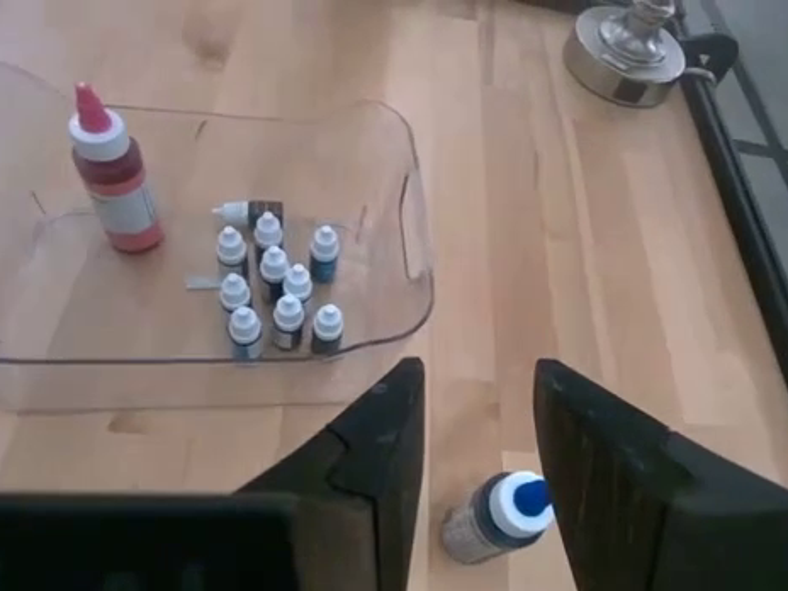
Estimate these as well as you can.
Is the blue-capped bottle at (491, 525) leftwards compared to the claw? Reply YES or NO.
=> NO
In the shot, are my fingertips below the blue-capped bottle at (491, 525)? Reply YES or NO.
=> NO
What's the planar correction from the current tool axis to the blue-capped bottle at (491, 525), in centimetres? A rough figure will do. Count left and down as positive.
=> [-2, 13]
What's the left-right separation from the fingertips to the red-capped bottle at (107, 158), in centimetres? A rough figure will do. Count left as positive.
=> 19
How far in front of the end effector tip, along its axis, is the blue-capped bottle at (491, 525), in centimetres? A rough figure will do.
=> 10
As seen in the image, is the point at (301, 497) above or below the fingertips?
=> below
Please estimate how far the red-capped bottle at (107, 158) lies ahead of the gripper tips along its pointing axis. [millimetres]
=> 210
